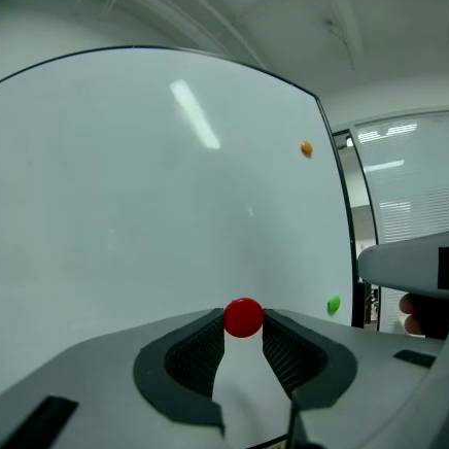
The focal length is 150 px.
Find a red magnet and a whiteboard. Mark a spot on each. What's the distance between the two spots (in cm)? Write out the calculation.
Red magnet: pixel (242, 319), depth ≈ 9.3 cm
Whiteboard: pixel (117, 200), depth ≈ 15.6 cm
Offset in the image plane ≈ 17.9 cm
Depth offset = 15.6 − 9.3 = 6.3 cm
Total distance = √(offset in the image plane² + depth offset²) = √(17.9² + 6.3²) = 19.0 cm
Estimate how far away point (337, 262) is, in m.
0.266
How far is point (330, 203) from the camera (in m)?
0.286
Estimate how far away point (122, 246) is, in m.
0.152
